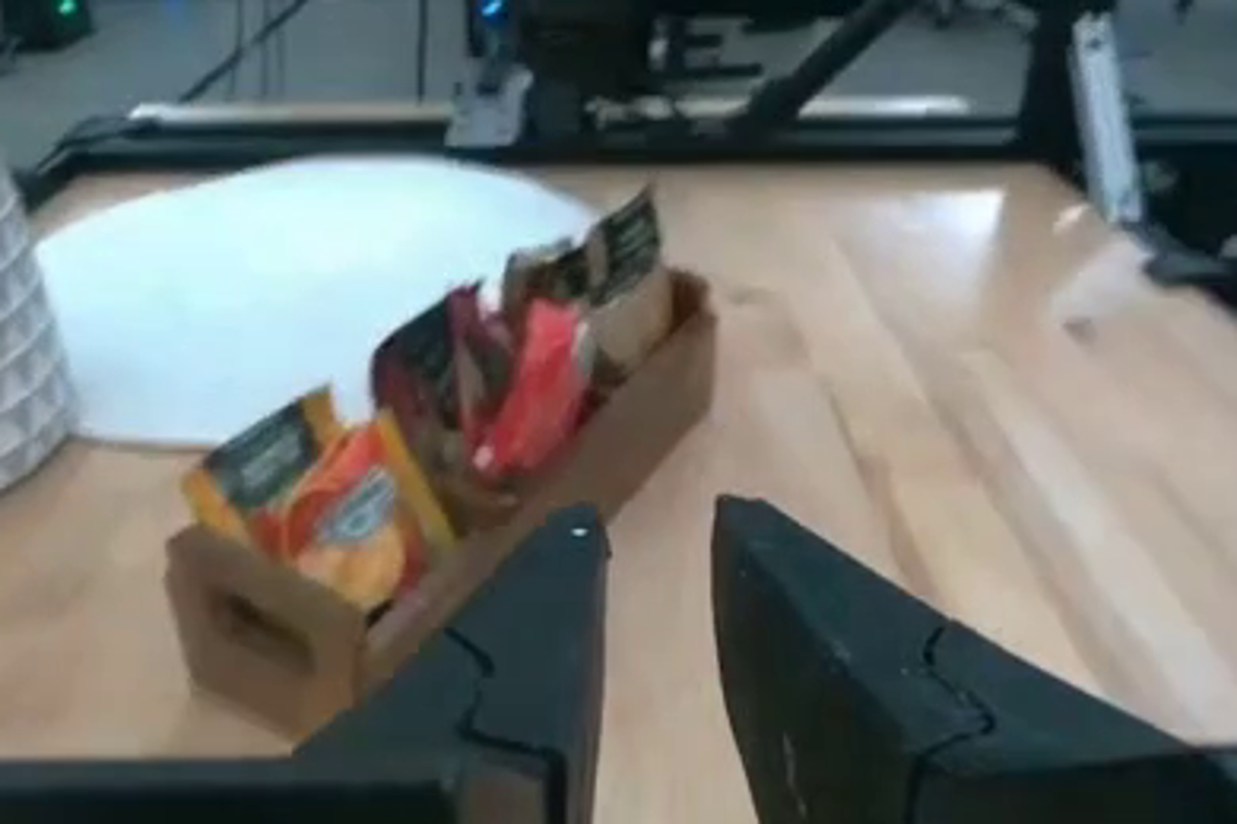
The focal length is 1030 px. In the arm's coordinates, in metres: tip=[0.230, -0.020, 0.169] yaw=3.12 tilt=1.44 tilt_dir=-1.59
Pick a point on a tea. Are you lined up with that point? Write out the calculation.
Tea: pixel (480, 385)
Where the gripper would land if lowered straight down: below the image
Error right in the image ≈ -0.038 m
Error up in the image ≈ 0.219 m
Image right, in the arm's axes = (cos(yaw), sin(yaw)) = (cos(3.12), sin(3.12)) = (-1.000, 0.022)
Image up, in the arm's axes = (-sin(yaw), cos(yaw)) = (-0.022, -1.000)
Move = error right * image right + error up * image up = -0.038 * (-1.000, 0.022) + 0.219 * (-0.022, -1.000) = (0.033, -0.220) m
Target = tip + move = (0.230, -0.020) + (0.033, -0.220) = (0.263, -0.240) m
Distance to move = sqrt(0.033^2 + (-0.220)^2) = 0.222 m
Lined up (within 0.02 m)? 0.222 >= 0.02, so no
